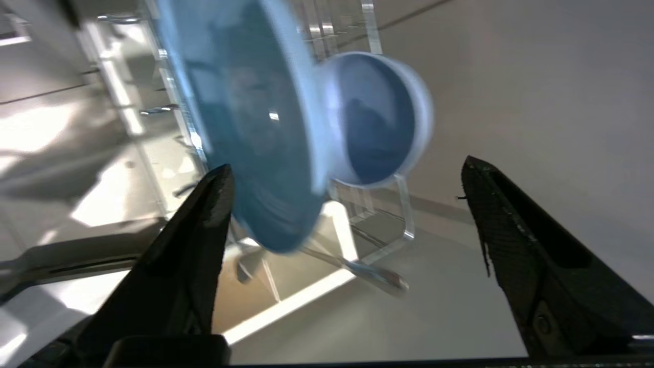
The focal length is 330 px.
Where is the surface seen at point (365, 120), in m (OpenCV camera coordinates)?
(0.034, -0.061, 0.301)

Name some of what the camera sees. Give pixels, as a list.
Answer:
- plate (245,127)
- spoon (358,269)

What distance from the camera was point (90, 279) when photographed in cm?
50.8

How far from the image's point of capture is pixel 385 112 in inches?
11.19

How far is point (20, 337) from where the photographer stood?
489 mm

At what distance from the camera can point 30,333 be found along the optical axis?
494 millimetres

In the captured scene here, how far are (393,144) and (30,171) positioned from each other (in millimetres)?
738

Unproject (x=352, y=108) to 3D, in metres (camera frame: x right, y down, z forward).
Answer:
(0.023, -0.074, 0.308)

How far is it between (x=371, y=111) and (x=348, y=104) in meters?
0.025

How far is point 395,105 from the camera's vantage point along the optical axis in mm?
273

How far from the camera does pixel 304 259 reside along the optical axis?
34.5 centimetres

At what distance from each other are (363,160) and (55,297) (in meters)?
0.526

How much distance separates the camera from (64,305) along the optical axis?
0.506 m

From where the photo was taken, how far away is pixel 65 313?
50.8cm
